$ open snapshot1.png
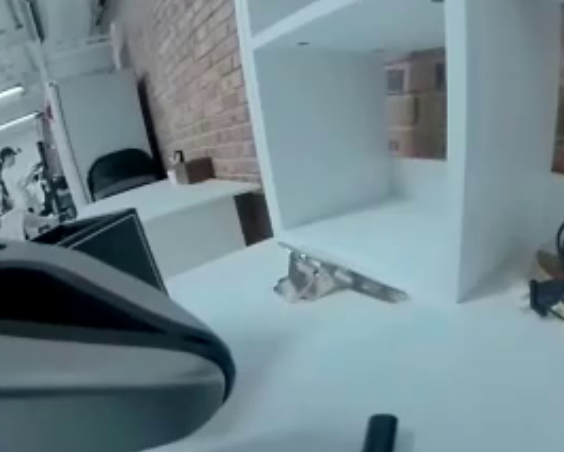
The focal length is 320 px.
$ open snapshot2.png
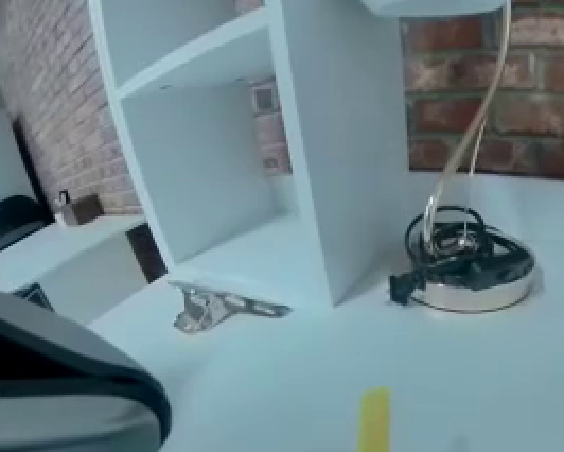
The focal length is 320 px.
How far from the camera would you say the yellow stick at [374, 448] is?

about 3.8 in

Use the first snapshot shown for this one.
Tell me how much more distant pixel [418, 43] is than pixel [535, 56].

about 6.3 in

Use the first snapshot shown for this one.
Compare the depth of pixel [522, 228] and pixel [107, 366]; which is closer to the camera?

pixel [107, 366]

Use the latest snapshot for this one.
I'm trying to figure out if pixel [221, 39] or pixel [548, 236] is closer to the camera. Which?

pixel [221, 39]

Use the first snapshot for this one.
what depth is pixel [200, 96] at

about 56.1 in

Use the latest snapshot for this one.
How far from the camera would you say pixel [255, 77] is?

about 20.2 in

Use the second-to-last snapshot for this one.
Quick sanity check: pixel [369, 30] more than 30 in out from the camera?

nope

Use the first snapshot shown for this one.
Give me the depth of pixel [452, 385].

about 6.0 in

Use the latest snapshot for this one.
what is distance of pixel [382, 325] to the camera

about 10.1 in

